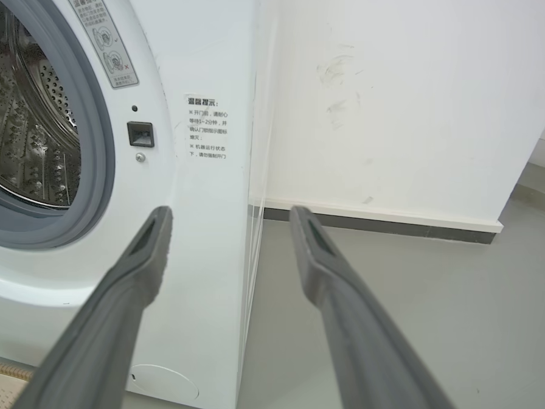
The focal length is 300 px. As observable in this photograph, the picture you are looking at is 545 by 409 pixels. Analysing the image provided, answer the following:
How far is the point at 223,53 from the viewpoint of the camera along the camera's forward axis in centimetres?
19.5

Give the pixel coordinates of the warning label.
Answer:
(101,37)

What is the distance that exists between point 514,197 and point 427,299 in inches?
30.12

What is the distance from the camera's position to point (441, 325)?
0.71m

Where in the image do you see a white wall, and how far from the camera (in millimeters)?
[416,92], 773 millimeters

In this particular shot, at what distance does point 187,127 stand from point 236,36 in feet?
0.24

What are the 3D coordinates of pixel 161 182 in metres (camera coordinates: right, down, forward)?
(-0.104, -0.020, 0.270)

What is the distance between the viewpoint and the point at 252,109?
216mm

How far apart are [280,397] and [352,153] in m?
0.62

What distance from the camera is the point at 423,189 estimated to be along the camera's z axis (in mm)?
905

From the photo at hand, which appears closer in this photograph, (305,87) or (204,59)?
(204,59)

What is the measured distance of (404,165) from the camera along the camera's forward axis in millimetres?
873

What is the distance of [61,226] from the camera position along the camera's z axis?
30.7 centimetres

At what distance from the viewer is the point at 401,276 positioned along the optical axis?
834mm

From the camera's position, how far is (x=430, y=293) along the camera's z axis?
2.613 ft

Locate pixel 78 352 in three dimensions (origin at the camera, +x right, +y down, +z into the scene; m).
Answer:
(-0.039, 0.030, 0.055)

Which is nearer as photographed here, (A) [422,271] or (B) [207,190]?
(B) [207,190]

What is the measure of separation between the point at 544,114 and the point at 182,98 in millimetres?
922

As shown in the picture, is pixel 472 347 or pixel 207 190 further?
pixel 472 347
